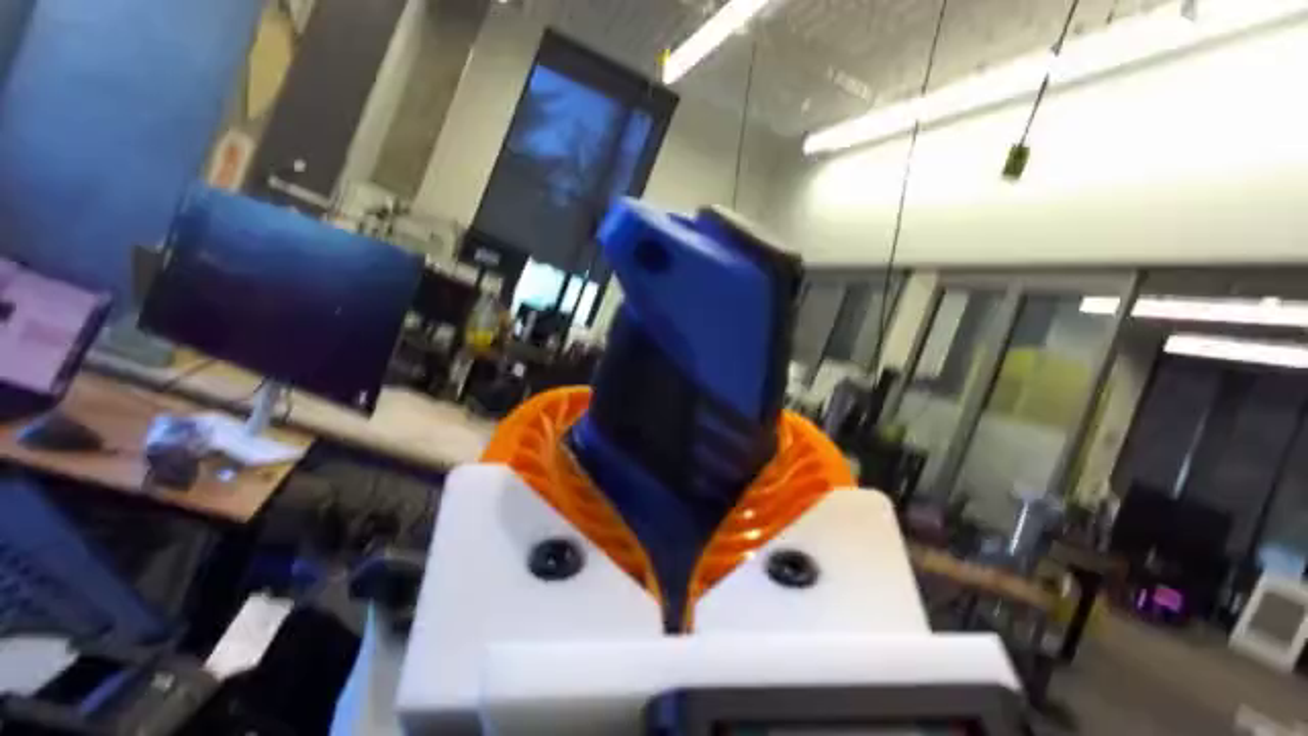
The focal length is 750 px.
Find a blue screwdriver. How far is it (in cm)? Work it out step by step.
Location: (685, 399)
Opposite edges: (590, 403), (776, 432)
Size in pixels = √((776 − 590)² + (432 − 403)²) = 188 px
Real size ≈ 4.0 cm
Depth = focal length × real size ÷ size in pixels = 750 × 4.0 ÷ 188 = 16.0 cm
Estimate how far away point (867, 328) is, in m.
7.103
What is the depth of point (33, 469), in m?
1.154
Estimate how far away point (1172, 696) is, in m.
5.265
